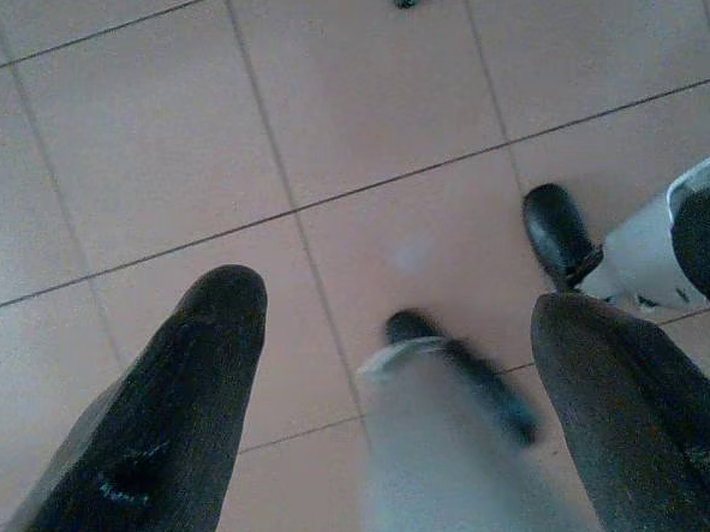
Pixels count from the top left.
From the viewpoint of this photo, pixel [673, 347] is 7.0 cm away.
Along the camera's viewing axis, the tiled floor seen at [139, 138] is 66.4 cm out.
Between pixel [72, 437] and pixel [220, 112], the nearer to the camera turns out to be pixel [72, 437].
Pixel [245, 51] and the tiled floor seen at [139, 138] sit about 18.5 cm from each other.
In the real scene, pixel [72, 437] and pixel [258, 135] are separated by 62.8 cm, point to point.
